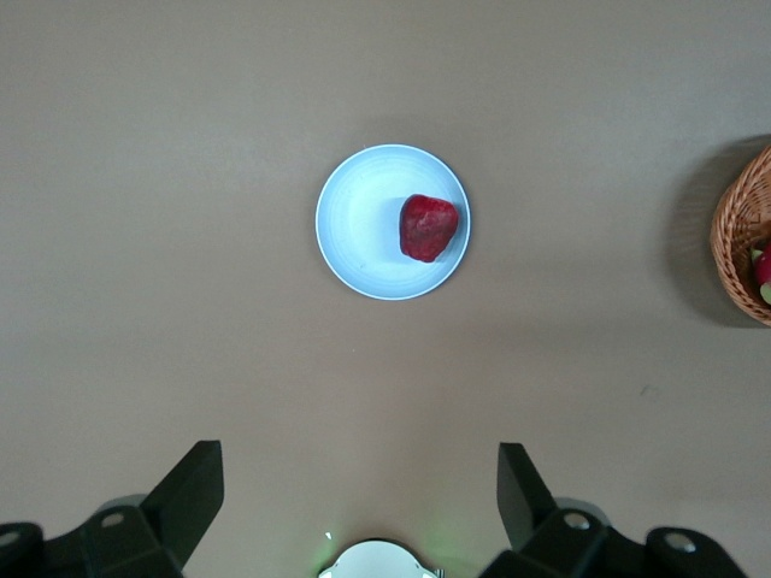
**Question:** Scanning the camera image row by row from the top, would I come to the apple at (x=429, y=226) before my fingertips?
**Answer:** Yes.

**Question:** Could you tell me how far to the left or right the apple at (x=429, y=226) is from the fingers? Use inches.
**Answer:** Roughly 2.3 inches to the right.

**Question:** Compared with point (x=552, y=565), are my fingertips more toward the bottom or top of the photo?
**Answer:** The fingertips are nearer the top of the photo than point (x=552, y=565).

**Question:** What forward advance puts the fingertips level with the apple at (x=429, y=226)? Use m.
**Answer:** Close to 0.422 metres.

